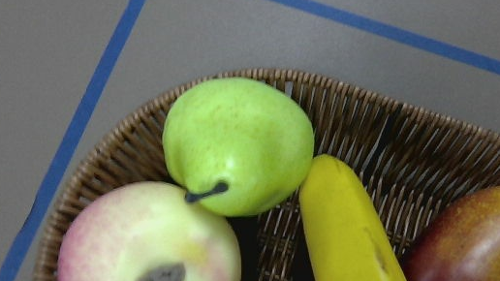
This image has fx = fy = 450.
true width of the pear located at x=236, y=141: 7.4 cm
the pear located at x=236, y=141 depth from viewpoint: 19.6 cm
